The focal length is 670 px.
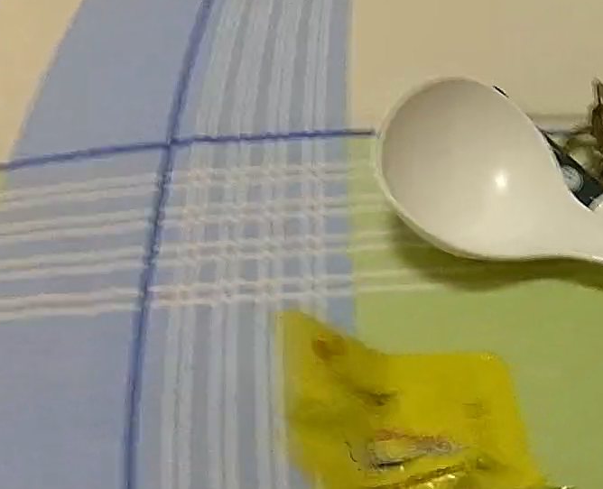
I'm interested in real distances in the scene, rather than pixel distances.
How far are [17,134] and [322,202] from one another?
0.149 metres

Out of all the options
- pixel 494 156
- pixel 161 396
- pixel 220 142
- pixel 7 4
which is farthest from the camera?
pixel 7 4

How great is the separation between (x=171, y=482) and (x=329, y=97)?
165 millimetres

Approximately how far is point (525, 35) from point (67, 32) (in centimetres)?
23.1

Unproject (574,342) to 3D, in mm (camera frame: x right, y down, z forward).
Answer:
(87, 31, 201)

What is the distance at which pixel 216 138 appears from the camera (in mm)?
270

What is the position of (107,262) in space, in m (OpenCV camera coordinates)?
(-0.071, 0.005, 0.239)

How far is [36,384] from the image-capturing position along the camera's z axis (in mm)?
213

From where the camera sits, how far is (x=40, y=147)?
0.279m

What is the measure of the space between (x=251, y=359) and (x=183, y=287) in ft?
0.124

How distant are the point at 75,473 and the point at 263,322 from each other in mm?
78

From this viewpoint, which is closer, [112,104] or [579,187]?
[579,187]

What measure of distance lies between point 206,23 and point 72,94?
72 millimetres

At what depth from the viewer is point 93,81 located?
0.990ft

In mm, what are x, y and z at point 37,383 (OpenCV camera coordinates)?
(-91, 43, 213)

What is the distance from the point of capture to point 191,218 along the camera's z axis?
247 millimetres

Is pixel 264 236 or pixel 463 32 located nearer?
pixel 264 236

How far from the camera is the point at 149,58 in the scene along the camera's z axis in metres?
0.307

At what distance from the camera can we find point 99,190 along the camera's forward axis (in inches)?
10.26

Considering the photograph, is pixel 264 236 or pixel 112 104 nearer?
pixel 264 236

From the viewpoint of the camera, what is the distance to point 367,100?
276mm

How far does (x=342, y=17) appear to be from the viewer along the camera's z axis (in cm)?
31.3

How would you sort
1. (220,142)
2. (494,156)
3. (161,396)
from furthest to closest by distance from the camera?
1. (220,142)
2. (494,156)
3. (161,396)
